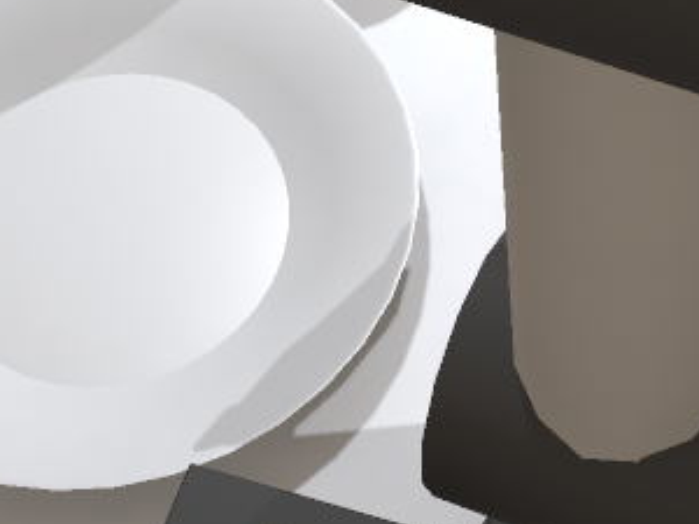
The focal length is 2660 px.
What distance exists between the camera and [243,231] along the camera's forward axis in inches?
37.20

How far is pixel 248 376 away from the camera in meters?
0.907

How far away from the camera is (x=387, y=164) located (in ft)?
3.060

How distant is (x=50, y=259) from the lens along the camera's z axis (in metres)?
0.948

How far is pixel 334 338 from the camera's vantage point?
901 millimetres

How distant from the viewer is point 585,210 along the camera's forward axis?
59.0 centimetres

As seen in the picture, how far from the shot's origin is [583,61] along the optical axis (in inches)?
21.40

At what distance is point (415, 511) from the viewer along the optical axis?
0.889m

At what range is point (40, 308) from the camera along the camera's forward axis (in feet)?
3.079
